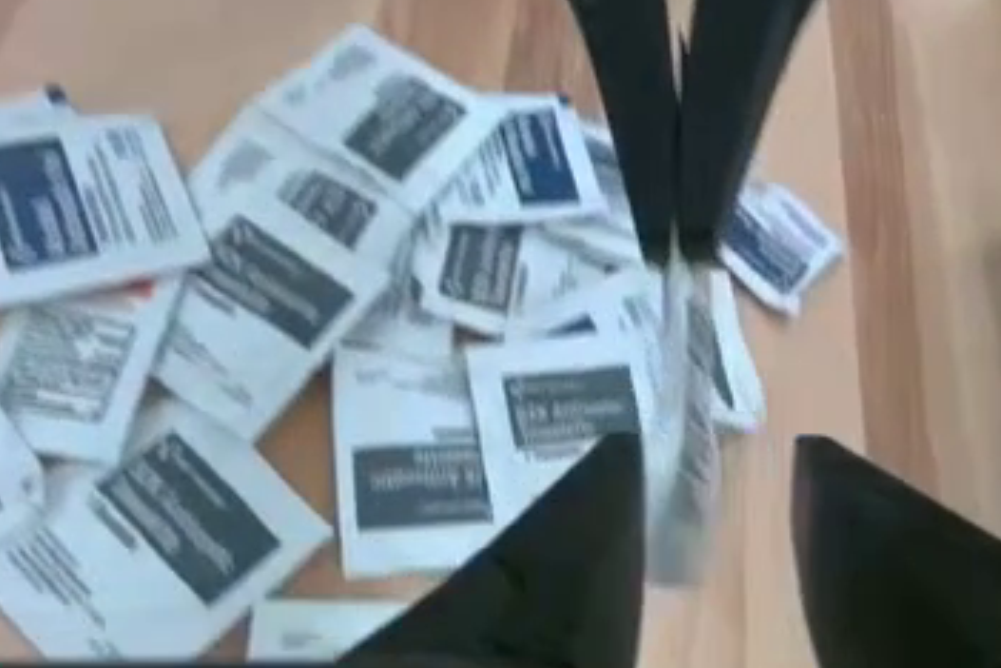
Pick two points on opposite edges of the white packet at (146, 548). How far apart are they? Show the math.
Physical size ~ 4.8 cm
Edges: (71, 469), (224, 631)
Size in the image = sqrt((224 - 71)**2 + (631 - 469)**2) = 223 px
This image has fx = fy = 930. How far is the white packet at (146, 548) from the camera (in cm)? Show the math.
Depth = focal length * physical size / size in the image = 930 * 4.8 / 223 = 20.0 cm
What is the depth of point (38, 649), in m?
0.184
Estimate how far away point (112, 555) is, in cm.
19.5
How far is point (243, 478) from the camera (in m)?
0.214
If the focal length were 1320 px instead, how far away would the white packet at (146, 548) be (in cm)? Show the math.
Depth = focal length * physical size / size in the image = 1320 * 4.8 / 223 = 28.4 cm
